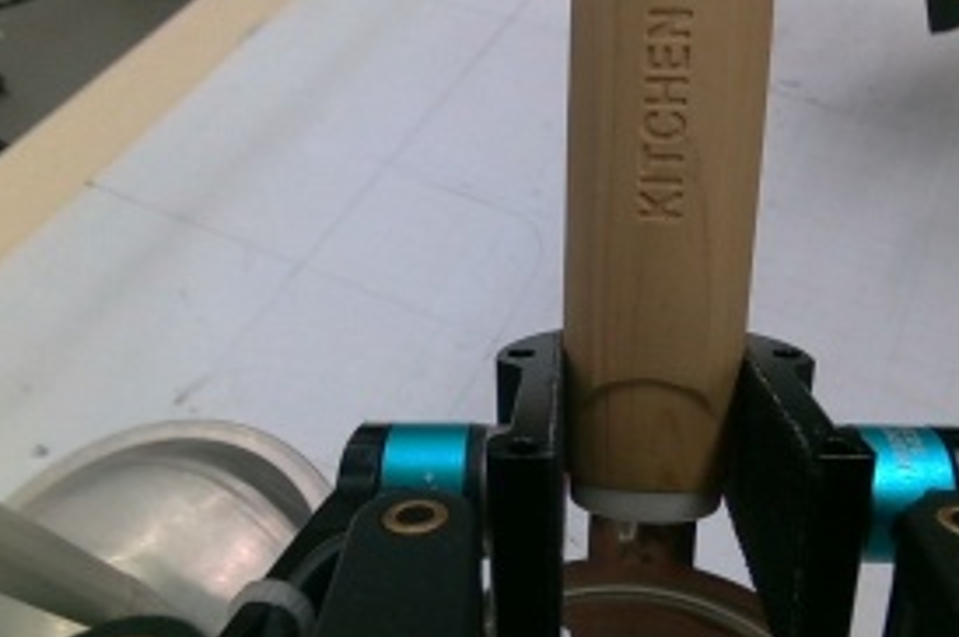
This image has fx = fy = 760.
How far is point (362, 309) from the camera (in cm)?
32.9
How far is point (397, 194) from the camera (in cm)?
36.6
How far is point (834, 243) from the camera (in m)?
0.346
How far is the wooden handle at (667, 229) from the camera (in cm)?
8.2
